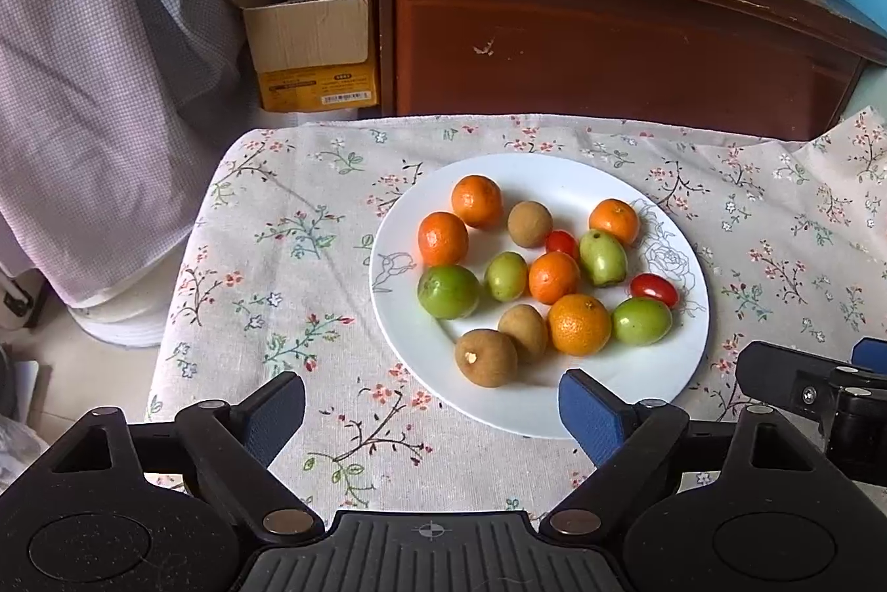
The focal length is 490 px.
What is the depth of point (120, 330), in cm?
58.3
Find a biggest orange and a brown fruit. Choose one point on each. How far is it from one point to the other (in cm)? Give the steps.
Biggest orange: at (579, 325), depth ≈ 24.1 cm
Brown fruit: at (486, 358), depth ≈ 22.3 cm
Difference in the image plane ≈ 5.1 cm
Depth difference = 24.1 − 22.3 = 1.8 cm
Distance = √(difference in the image plane² + depth difference²) = √(5.1² + 1.8²) = 5.4 cm
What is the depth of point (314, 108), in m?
0.521
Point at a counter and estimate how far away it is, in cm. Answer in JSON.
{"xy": [274, 280], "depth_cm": 28.6}
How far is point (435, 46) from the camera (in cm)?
33.2
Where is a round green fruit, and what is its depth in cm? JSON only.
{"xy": [448, 292], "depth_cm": 25.1}
